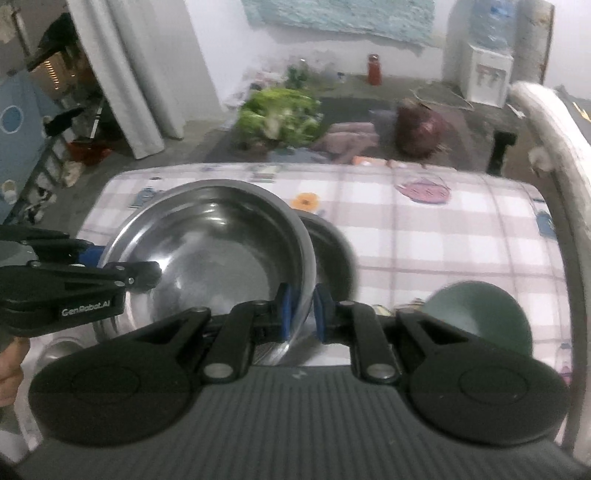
which of pixel [183, 234] and pixel [228, 20] does the camera see from farther away Answer: Pixel [228, 20].
How far off is pixel [287, 269] from whoever took this picture? [cm] Round it. Write numbers in words. Answer: Eighteen centimetres.
Is pixel [224, 158] more than 110 centimetres from where the picture was taken? Answer: Nope.
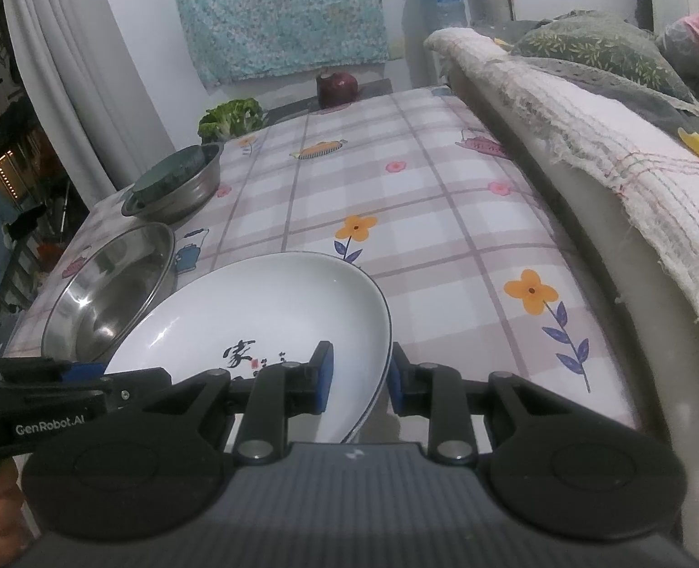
which of pixel [451, 47] and pixel [160, 25] does the camera see from farther away Answer: Pixel [160, 25].
How far off is pixel [422, 75] from whoever took this picture? [cm] Round it. Write numbers in words. Answer: One hundred eighty-one centimetres.
Is pixel [291, 297] more than 10 centimetres from where the picture was taken? Answer: Yep.
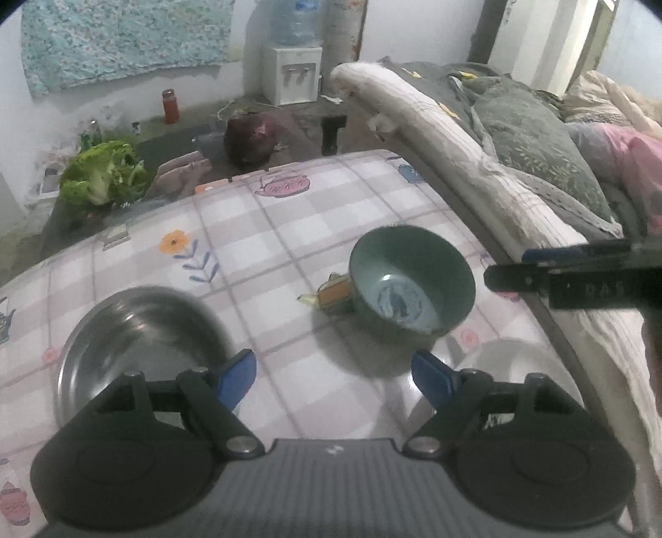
which of pixel [116, 92] and pixel [437, 529] does the camera see from farther away Answer: Pixel [116, 92].
How far off is pixel [556, 272] from whoever took this picture? [cm] Round it. Write numbers in words. Answer: Fourteen centimetres.
Is pixel [230, 61] more than 80 centimetres from where the picture was taken? Answer: Yep.
